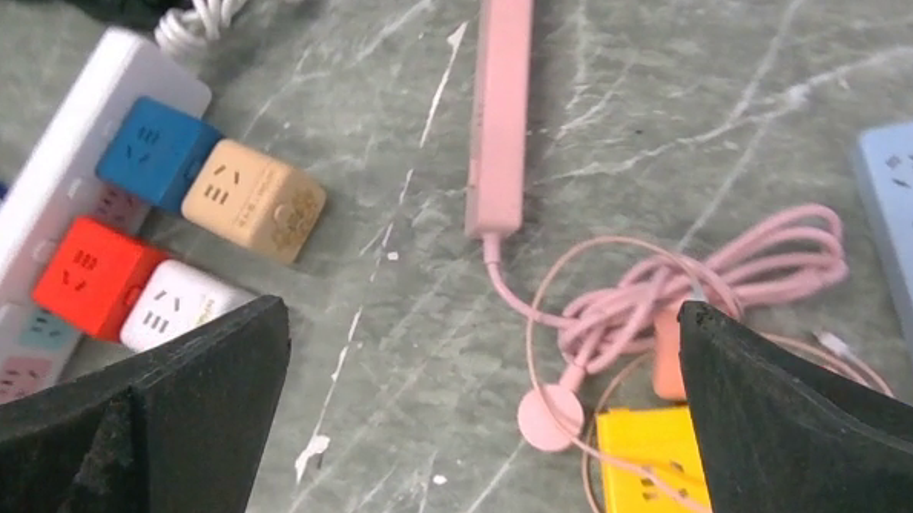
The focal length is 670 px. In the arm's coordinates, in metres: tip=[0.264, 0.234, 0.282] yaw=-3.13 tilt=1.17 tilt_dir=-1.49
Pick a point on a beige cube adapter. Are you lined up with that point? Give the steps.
Beige cube adapter: at (257, 200)
Going straight down, the gripper lands at: (568, 382)
Offset right in the picture ≈ -0.180 m
Offset up in the picture ≈ 0.104 m
Picture right, in the arm's axes = (cos(yaw), sin(yaw)) = (cos(-3.13), sin(-3.13)) = (-1.000, -0.012)
Picture up, in the arm's axes = (-sin(yaw), cos(yaw)) = (0.012, -1.000)
Move = offset right × picture right + offset up × picture up = -0.180 × (-1.000, -0.012) + 0.104 × (0.012, -1.000) = (0.181, -0.102) m
New position = tip + move = (0.264, 0.234) + (0.181, -0.102) = (0.445, 0.132) m
Distance to move = √(0.181² + (-0.102)²) = 0.208 m
Lined up (within 0.02 m)? 0.208 ≥ 0.02, so no
